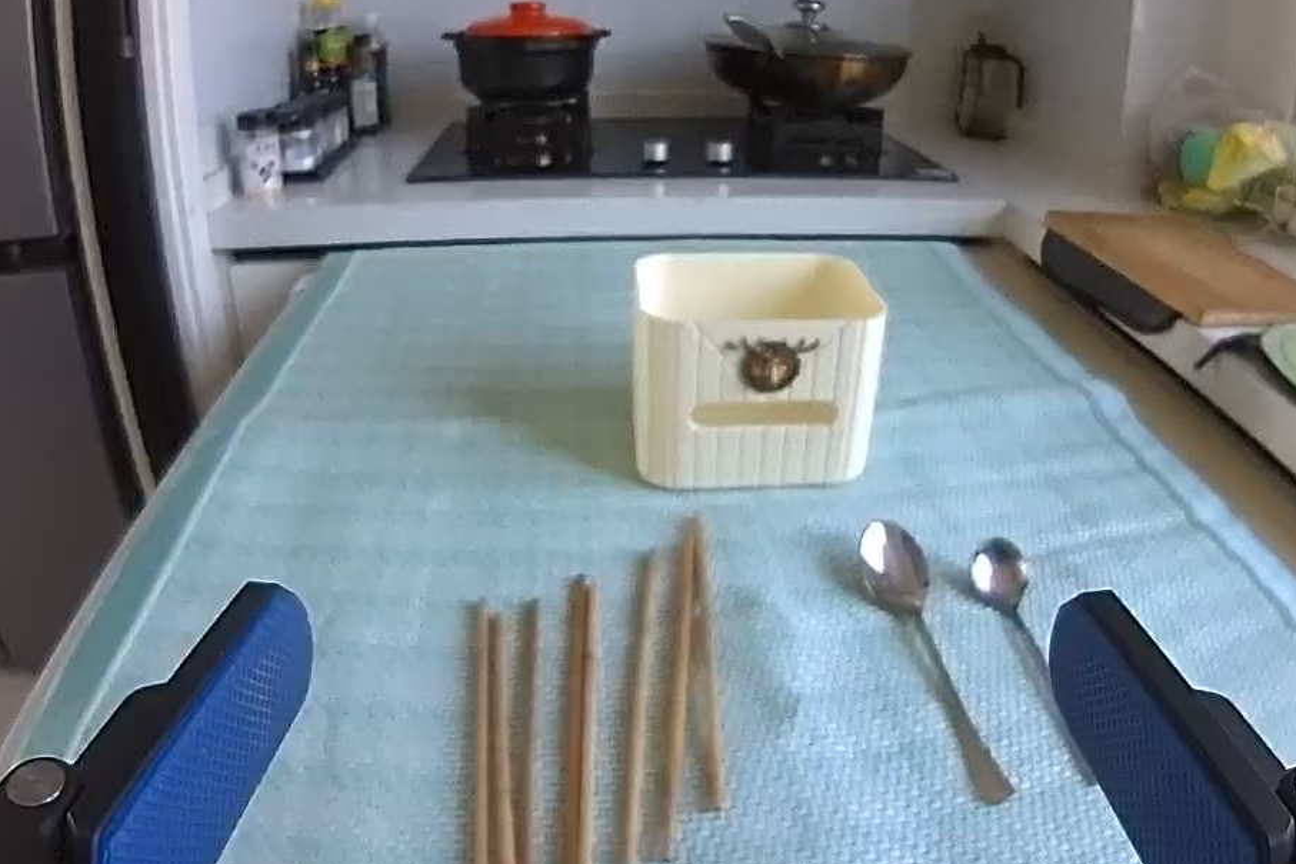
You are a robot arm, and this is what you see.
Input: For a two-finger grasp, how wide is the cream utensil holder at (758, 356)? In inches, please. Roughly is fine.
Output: ~6 inches
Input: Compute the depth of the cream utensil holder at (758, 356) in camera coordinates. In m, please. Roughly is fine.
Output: ~0.55 metres
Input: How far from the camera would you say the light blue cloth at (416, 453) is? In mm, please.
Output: ~622 millimetres
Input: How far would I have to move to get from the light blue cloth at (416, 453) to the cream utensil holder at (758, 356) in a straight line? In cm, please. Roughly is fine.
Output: ~26 centimetres
